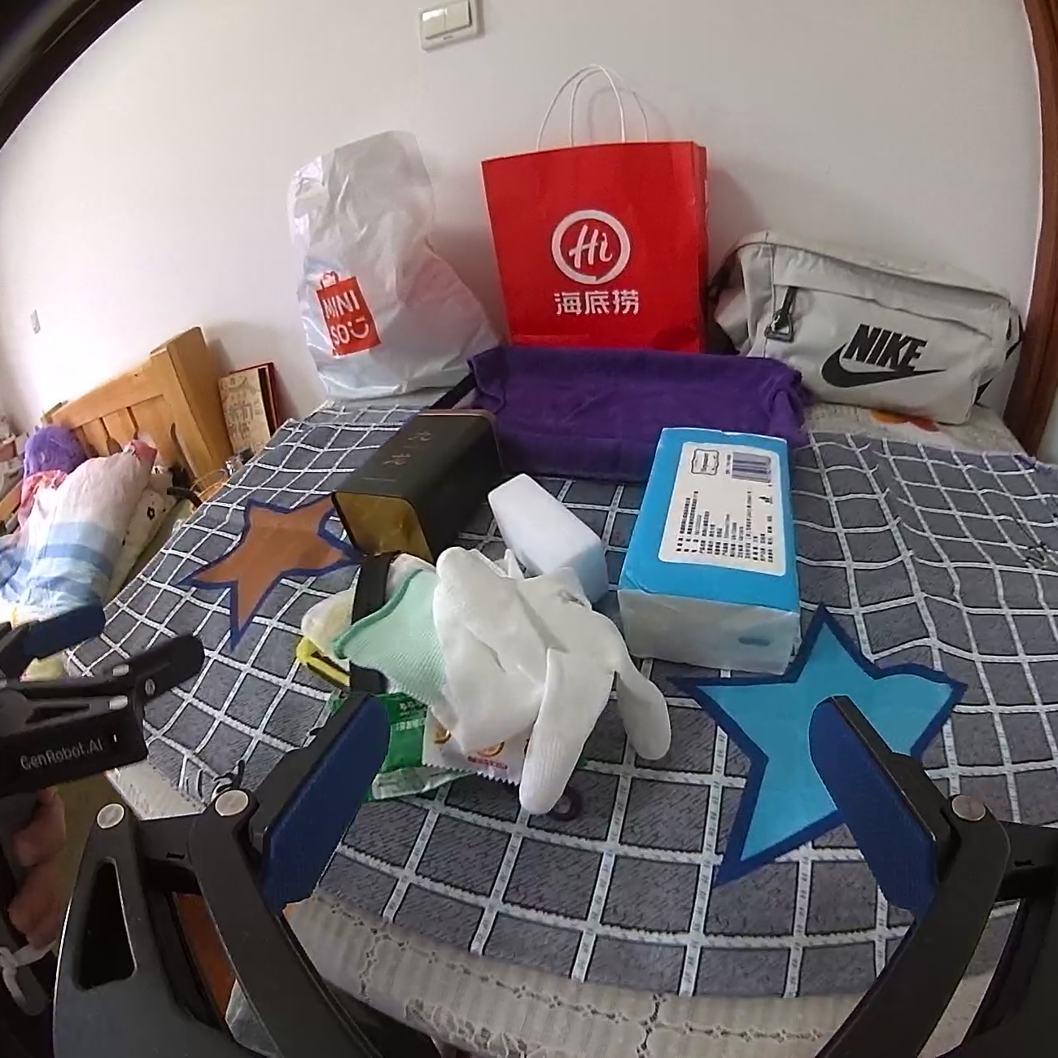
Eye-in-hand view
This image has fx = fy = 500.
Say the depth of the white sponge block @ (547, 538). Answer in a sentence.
Along the camera's viewing axis, the white sponge block @ (547, 538) is 0.276 meters out.
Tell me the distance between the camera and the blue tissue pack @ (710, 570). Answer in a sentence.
The distance from the camera to the blue tissue pack @ (710, 570) is 0.238 meters.
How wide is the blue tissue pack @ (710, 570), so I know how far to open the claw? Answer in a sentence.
The physical width of the blue tissue pack @ (710, 570) comes out to 0.086 meters.
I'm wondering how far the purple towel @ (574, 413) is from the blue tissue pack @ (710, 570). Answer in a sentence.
The distance from the blue tissue pack @ (710, 570) to the purple towel @ (574, 413) is 0.296 meters.
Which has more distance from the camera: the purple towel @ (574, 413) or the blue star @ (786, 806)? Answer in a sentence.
As for the blue star @ (786, 806) and the purple towel @ (574, 413), the farther away is the purple towel.
